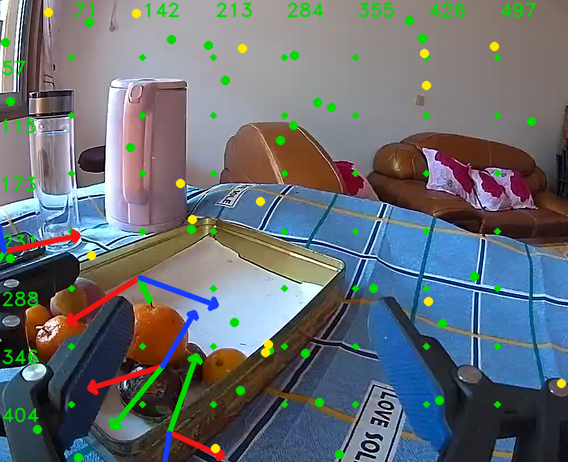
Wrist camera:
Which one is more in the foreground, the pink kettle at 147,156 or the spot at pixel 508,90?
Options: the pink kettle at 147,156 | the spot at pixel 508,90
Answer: the pink kettle at 147,156
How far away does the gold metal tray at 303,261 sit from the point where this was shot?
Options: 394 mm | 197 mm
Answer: 394 mm
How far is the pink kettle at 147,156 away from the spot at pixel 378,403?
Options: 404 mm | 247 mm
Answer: 404 mm
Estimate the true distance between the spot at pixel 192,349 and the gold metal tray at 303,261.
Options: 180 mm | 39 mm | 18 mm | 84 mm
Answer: 180 mm
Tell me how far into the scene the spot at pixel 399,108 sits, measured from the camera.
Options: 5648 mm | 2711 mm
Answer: 2711 mm
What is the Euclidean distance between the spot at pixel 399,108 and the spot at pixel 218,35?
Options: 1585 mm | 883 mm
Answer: 1585 mm
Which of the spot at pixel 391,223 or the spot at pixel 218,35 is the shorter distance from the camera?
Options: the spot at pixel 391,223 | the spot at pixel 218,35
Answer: the spot at pixel 391,223
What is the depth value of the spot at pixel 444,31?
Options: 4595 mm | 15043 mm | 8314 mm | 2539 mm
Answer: 2539 mm
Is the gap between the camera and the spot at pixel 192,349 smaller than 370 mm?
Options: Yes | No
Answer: Yes
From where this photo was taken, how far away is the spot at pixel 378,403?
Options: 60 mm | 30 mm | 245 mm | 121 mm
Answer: 245 mm
